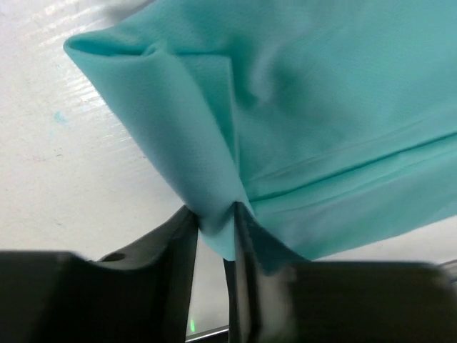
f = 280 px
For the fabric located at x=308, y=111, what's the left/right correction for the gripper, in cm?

Right 4.5cm.

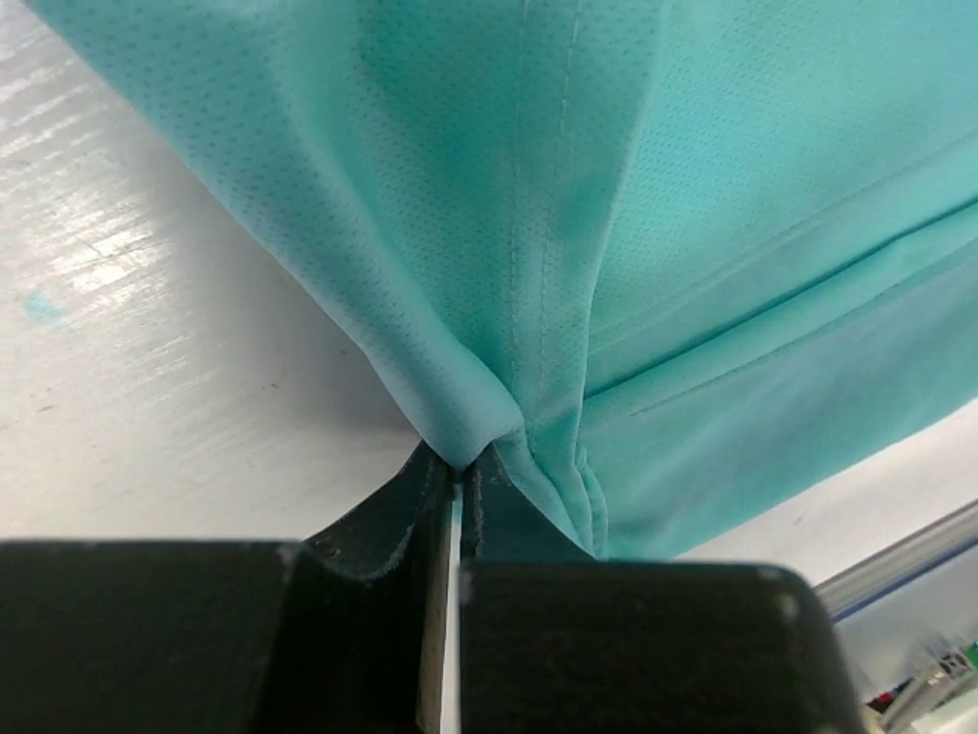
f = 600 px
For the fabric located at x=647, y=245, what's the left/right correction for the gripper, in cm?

Right 3.9cm.

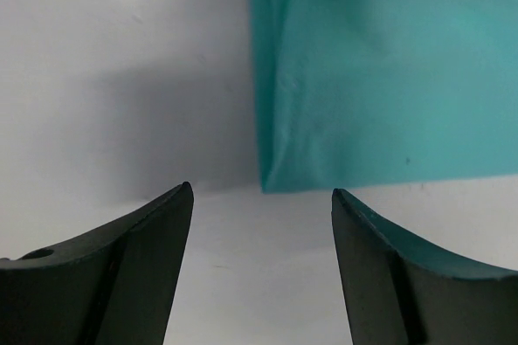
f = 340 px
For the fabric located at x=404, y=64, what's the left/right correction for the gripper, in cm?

Right 6.2cm.

